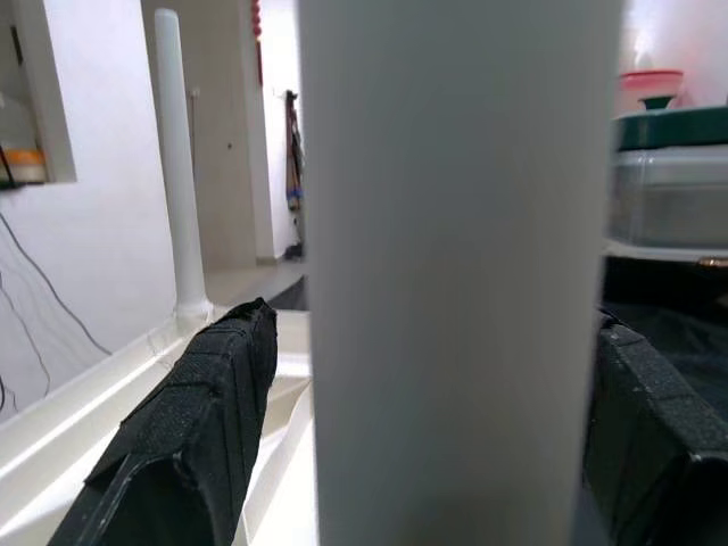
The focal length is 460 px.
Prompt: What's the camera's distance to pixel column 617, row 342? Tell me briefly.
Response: Around 78 millimetres.

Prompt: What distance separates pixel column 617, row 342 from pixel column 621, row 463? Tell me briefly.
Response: approx 19 millimetres

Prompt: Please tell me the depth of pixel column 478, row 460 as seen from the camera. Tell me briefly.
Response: 67 millimetres from the camera.

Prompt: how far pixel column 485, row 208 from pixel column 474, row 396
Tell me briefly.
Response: Looks like 26 millimetres.

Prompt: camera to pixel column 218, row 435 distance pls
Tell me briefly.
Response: Its depth is about 68 millimetres.

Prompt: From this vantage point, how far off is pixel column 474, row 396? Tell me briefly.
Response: It's about 64 millimetres away.

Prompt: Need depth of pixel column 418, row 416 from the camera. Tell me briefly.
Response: I'd say 65 millimetres.

